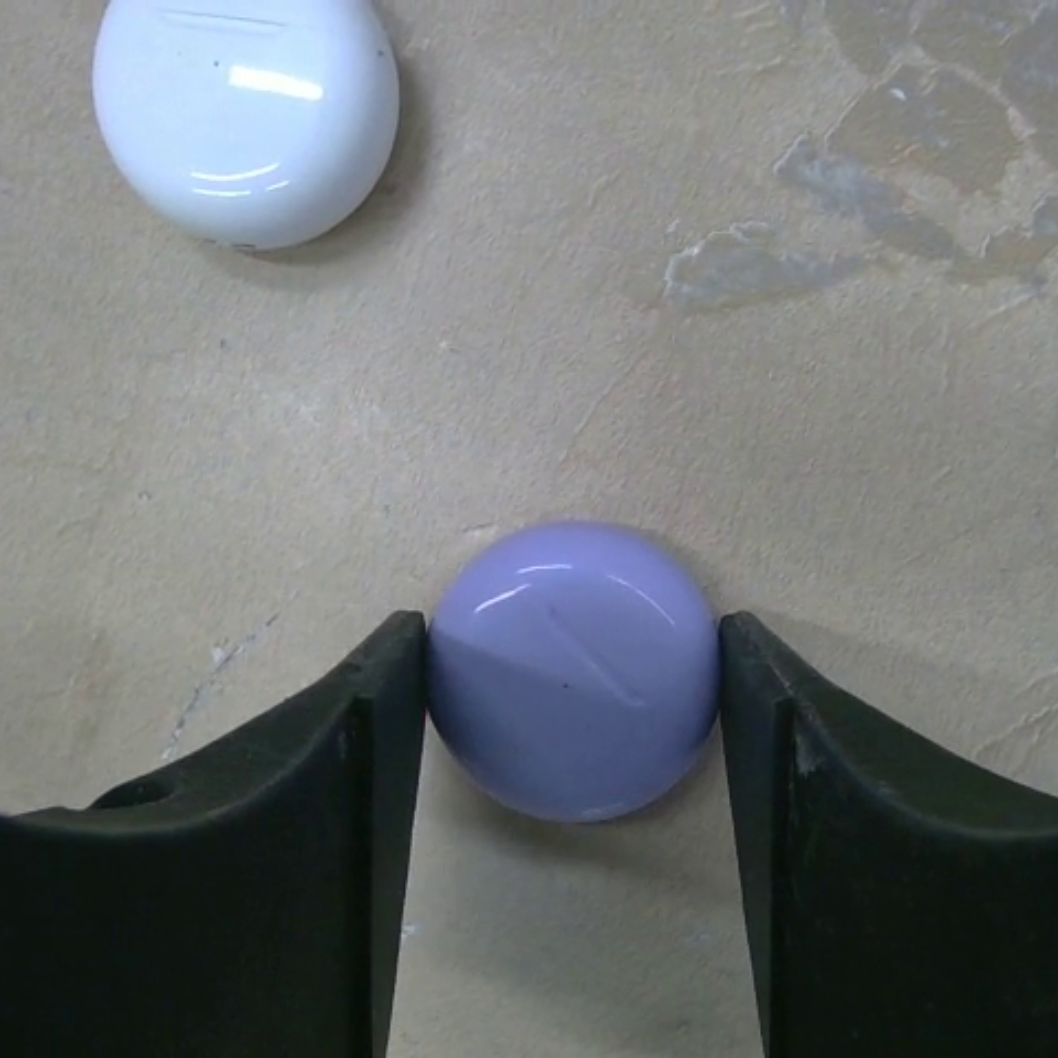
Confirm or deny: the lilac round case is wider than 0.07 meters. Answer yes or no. no
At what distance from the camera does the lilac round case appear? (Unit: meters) 0.134
